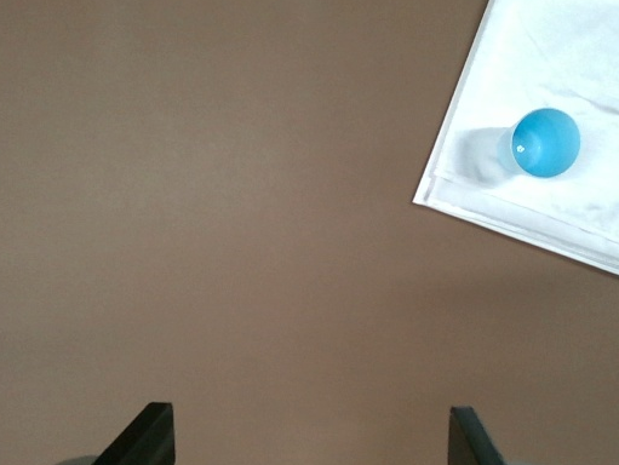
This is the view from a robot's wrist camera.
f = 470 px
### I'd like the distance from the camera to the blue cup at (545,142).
About 528 millimetres from the camera.

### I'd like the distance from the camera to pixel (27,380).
About 665 millimetres from the camera.

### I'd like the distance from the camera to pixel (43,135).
About 633 millimetres from the camera.

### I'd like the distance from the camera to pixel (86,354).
About 653 millimetres from the camera.

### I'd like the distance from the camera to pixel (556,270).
About 581 millimetres from the camera.

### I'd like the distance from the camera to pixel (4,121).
About 636 millimetres from the camera.

